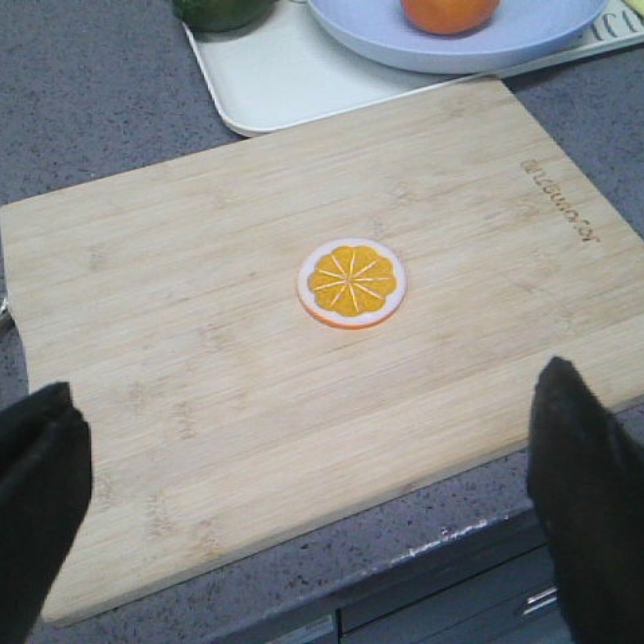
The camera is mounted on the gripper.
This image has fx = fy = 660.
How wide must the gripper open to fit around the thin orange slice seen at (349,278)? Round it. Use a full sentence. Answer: The breadth of the thin orange slice seen at (349,278) is about 6 centimetres.
